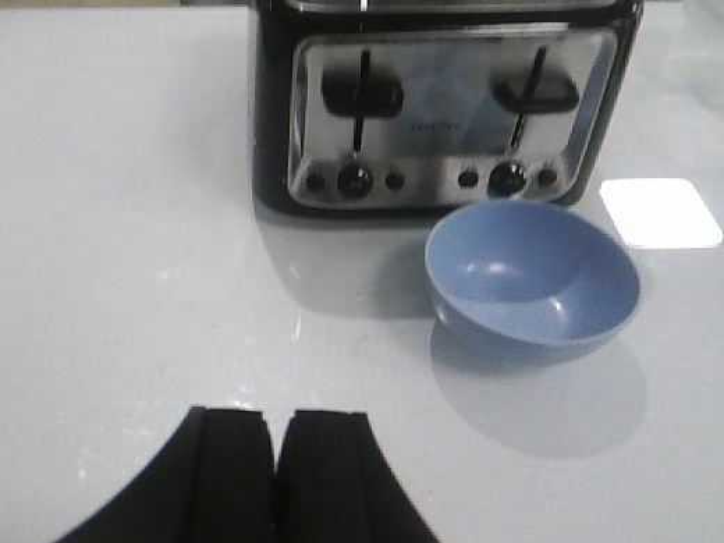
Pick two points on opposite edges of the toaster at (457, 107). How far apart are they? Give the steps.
Real size ≈ 25.0 cm
Opposite edges: (255, 107), (613, 107)
Apparent size = 613 - 255 = 358 px
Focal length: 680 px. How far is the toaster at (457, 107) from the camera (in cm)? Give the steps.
Distance from the camera = focal length × real size / apparent size = 680 × 25.0 / 358 = 47.5 cm
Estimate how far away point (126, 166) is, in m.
0.609
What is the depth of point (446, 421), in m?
0.428
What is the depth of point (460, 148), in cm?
50.2
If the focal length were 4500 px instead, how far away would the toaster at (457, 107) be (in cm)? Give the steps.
Distance from the camera = focal length × real size / apparent size = 4500 × 25.0 / 358 = 314.2 cm
